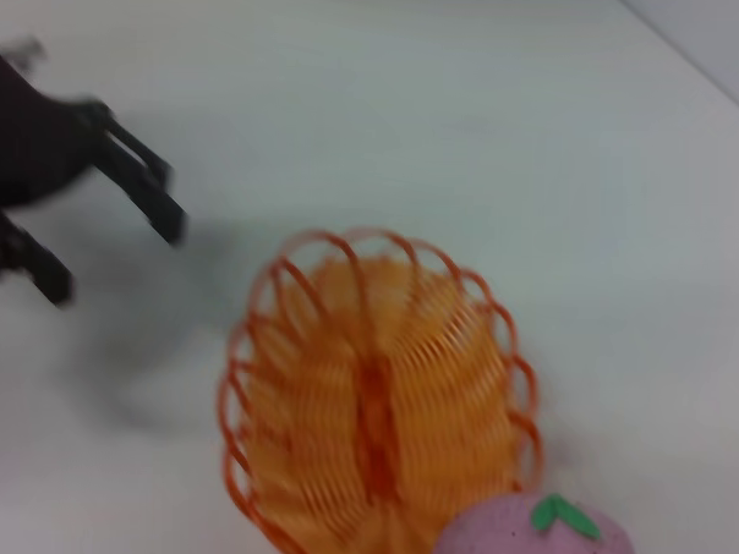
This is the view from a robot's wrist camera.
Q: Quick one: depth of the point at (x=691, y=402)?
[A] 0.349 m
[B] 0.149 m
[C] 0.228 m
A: A
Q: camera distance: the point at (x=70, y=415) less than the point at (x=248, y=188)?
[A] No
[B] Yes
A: B
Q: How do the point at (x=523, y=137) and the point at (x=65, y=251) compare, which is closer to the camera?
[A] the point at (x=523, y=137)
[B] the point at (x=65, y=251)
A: B
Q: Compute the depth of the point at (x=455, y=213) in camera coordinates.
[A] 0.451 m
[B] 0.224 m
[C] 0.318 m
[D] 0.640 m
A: A
